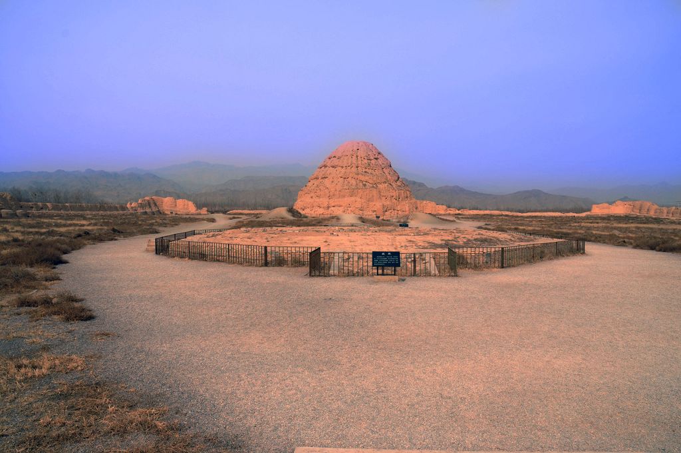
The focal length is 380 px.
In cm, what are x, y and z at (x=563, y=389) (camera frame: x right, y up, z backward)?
(329, -240, -555)

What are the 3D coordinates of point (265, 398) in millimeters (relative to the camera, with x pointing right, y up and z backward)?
(-1050, -2402, -5270)

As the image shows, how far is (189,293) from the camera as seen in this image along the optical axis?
468 inches

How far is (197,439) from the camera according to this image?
4254 mm

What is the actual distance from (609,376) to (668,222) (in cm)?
8096

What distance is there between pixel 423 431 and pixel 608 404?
273 cm

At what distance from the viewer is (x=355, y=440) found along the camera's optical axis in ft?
14.0

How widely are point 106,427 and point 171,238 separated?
92.7 ft

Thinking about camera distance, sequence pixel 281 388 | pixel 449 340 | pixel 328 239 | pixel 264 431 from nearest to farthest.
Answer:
pixel 264 431 < pixel 281 388 < pixel 449 340 < pixel 328 239

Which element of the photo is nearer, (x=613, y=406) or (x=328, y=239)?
(x=613, y=406)

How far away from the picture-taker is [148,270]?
16250 millimetres

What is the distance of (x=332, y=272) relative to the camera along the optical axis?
15.7 metres

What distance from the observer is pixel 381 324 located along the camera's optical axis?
8734mm

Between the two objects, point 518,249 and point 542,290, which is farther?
point 518,249

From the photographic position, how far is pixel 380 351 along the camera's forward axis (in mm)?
7094

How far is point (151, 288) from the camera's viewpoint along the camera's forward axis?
12547 mm

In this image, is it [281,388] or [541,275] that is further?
[541,275]

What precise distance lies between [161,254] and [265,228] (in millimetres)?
12197

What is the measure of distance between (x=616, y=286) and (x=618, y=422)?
33.8 ft

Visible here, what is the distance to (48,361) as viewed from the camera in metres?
6.12

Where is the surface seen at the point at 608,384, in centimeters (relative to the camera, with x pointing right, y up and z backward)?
(406, -240, -570)

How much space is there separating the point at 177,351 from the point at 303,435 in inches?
147

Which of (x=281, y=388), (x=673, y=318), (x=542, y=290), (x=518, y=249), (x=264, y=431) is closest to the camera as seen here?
(x=264, y=431)
